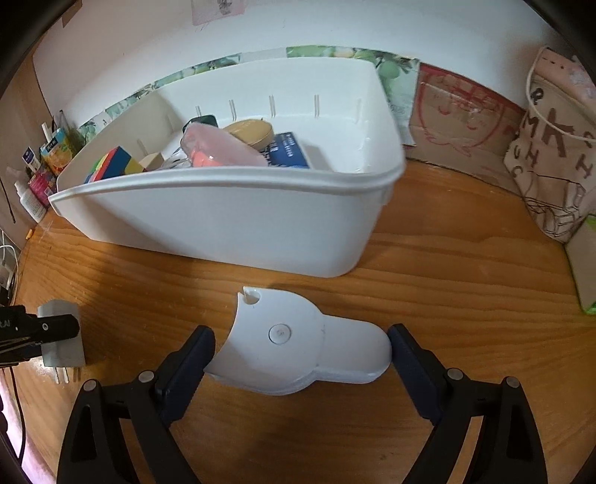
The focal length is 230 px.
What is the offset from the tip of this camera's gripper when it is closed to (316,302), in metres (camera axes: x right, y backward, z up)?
(0.008, -0.009, 0.013)

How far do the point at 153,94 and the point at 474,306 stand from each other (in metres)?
0.45

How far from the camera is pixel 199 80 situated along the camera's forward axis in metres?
0.22

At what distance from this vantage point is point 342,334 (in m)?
0.10

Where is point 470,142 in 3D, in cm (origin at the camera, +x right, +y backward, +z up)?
(23.4, -22.1, 16.7)

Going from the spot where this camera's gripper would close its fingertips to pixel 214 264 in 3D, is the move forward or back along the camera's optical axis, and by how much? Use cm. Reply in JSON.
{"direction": "forward", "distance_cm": 2.8}

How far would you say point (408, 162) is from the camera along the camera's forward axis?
205 millimetres

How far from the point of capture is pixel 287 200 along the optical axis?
80 millimetres

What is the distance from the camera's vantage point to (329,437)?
9.8 centimetres

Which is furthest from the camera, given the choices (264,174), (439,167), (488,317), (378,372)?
(439,167)

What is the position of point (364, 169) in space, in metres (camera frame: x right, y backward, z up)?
(0.055, -0.185, 0.082)

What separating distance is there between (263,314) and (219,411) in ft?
0.22

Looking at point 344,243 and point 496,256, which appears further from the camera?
point 496,256

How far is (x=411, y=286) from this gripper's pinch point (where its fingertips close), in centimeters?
7.5

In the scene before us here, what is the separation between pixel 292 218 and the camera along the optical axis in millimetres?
91

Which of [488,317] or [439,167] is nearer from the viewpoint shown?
[488,317]

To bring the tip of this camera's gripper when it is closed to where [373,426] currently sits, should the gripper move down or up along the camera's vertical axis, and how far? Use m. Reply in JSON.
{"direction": "down", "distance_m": 0.053}

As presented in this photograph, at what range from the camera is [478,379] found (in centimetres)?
10.1

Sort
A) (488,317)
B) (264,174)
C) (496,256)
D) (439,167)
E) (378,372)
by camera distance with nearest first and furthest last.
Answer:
1. (264,174)
2. (378,372)
3. (488,317)
4. (496,256)
5. (439,167)

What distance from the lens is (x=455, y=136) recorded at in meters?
0.22

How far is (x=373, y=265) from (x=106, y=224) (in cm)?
20.7

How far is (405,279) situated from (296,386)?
9.7 centimetres

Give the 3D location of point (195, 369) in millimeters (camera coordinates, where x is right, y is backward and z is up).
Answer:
(-45, -82, -45)

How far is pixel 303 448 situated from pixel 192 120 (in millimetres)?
320

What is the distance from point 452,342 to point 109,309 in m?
0.26

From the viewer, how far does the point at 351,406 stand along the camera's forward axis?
106 mm

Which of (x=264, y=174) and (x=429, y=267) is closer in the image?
(x=264, y=174)
